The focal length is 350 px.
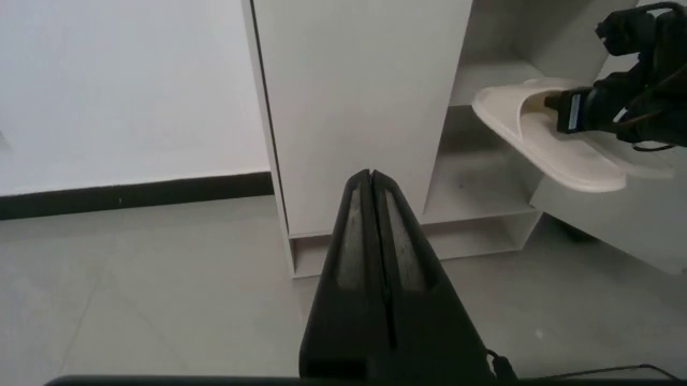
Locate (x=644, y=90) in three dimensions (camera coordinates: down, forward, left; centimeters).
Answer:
(-10.4, 33.6, -29.7)

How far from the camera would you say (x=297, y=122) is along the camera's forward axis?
487mm

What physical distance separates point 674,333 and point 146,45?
1196 millimetres

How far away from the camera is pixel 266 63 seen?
0.422m

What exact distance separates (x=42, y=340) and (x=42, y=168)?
36.9cm

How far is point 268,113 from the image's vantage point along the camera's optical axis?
0.466 meters

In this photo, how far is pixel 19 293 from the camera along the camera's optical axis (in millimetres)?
730

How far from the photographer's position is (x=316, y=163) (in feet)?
1.780

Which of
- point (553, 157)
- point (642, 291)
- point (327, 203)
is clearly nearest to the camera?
point (553, 157)

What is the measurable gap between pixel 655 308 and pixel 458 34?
29.76 inches

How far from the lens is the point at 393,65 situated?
17.94 inches

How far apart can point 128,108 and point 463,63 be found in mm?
689

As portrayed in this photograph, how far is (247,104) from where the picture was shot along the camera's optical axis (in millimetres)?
755

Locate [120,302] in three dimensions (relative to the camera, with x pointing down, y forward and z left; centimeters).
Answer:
(22.1, 72.0, 45.7)

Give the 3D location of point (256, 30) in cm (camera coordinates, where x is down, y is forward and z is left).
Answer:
(-19.0, 39.7, 9.7)

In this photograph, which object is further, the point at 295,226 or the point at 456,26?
the point at 295,226

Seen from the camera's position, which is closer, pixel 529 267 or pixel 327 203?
pixel 327 203

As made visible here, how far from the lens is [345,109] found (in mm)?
487

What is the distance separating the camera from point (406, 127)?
52.6cm

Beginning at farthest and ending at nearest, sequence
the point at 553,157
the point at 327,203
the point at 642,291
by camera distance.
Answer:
the point at 642,291 → the point at 327,203 → the point at 553,157

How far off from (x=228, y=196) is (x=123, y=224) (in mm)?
251

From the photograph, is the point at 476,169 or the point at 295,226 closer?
the point at 295,226

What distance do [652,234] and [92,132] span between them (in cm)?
109.3
